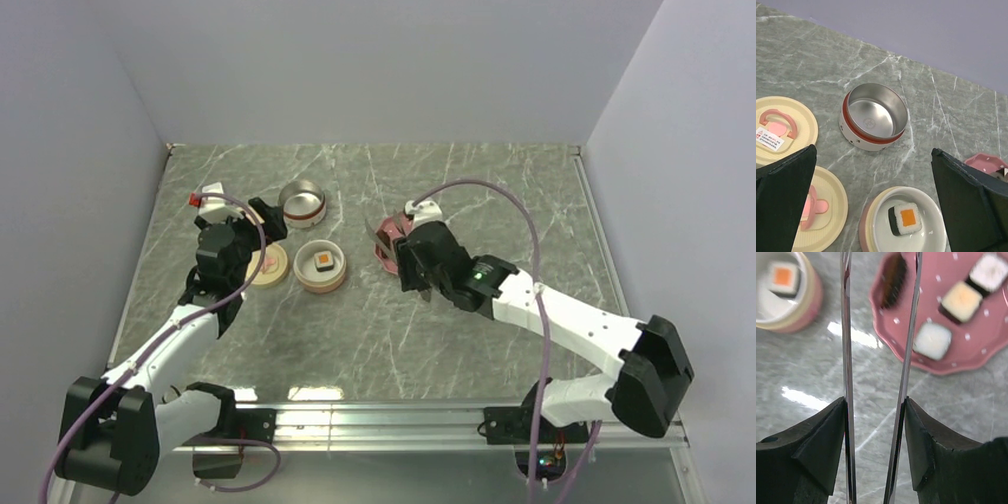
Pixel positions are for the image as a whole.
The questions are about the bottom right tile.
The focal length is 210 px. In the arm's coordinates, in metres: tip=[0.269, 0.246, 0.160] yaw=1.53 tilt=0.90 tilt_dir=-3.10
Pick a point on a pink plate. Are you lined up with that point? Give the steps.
Pink plate: pixel (996, 331)
Spot straight below the gripper: (890, 392)
Gap right in the picture ≈ 0.143 m
Gap up in the picture ≈ 0.082 m
Picture right, in the arm's axes = (cos(yaw), sin(yaw)) = (cos(1.53), sin(1.53)) = (0.041, 0.999)
Picture up, in the arm's axes = (-sin(yaw), cos(yaw)) = (-0.999, 0.041)
Move = gap right × picture right + gap up × picture up = 0.143 × (0.041, 0.999) + 0.082 × (-0.999, 0.041) = (-0.076, 0.146) m
New position = tip + move = (0.269, 0.246) + (-0.076, 0.146) = (0.193, 0.392) m
Length of the move = √((-0.076)² + 0.146²) = 0.165 m
Lined up (within 0.02 m)? 0.165 ≥ 0.02, so no
